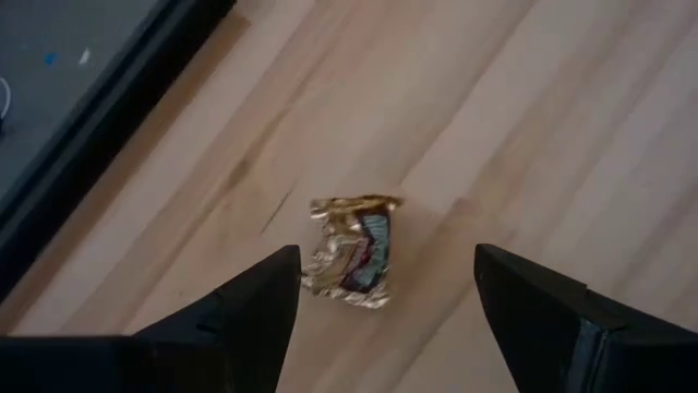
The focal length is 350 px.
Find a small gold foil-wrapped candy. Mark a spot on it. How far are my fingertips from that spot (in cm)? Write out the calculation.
Where the fingertips would meet: pixel (384, 261), depth ≈ 11.0 cm
Small gold foil-wrapped candy: pixel (345, 274), depth ≈ 13.4 cm
Ahead = object depth − fingertip depth = 13.4 − 11.0 = 2.4 cm
Right of the fingertips ≈ -1.2 cm
Down from the fingertips ≈ 0.9 cm
Straight-line distance = √(ahead² + right² + down²) = √(2.4² + (-1.2)² + 0.9²) = 2.8 cm
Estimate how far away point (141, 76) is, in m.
0.174
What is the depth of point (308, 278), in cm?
13.6
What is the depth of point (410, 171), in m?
0.152
